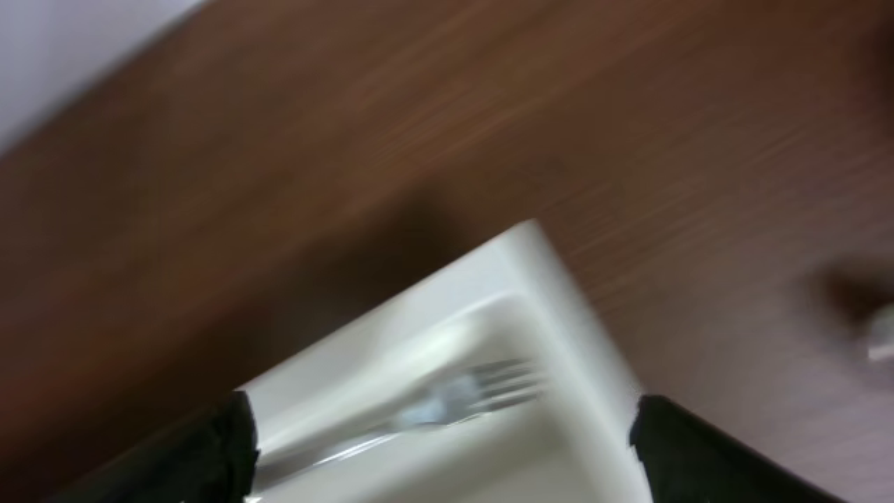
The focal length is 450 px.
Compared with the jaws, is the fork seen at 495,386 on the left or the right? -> Looks like right.
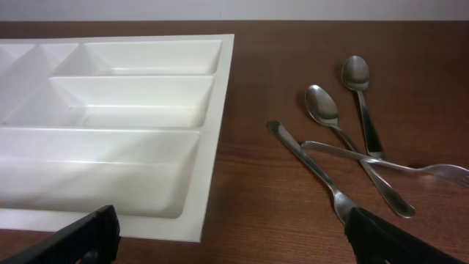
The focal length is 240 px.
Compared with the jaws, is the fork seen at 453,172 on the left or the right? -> Looks like right.
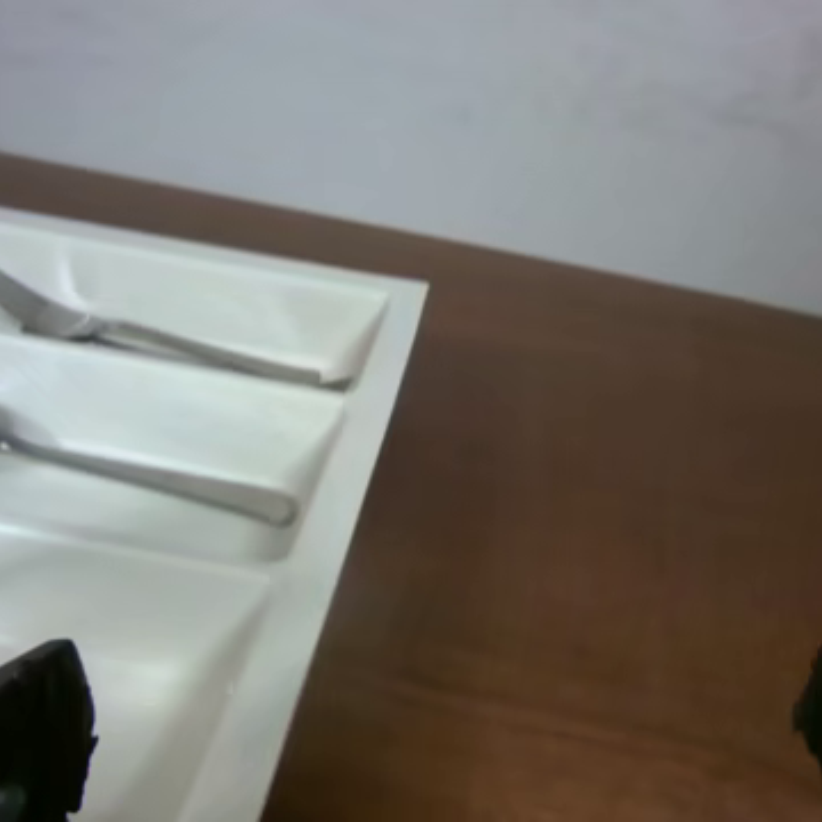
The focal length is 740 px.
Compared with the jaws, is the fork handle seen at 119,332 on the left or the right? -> Looks like left.
